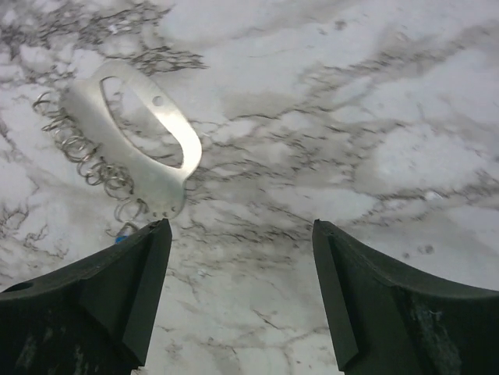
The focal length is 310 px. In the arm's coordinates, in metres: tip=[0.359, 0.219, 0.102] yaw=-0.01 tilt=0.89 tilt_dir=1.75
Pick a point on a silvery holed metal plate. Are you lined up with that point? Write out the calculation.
Silvery holed metal plate: at (158, 183)
Going straight down, the gripper lands at: (270, 214)
Error right in the picture ≈ -0.093 m
Error up in the picture ≈ 0.026 m
Picture right, in the arm's axes = (cos(yaw), sin(yaw)) = (cos(-0.01), sin(-0.01)) = (1.000, -0.010)
Picture up, in the arm's axes = (-sin(yaw), cos(yaw)) = (0.010, 1.000)
Move = error right · picture right + error up · picture up = -0.093 · (1.000, -0.010) + 0.026 · (0.010, 1.000) = (-0.093, 0.027) m
New position = tip + move = (0.359, 0.219) + (-0.093, 0.027) = (0.266, 0.246) m
Length of the move = √((-0.093)² + 0.027²) = 0.097 m
Lined up (within 0.02 m)? 0.097 ≥ 0.02, so no
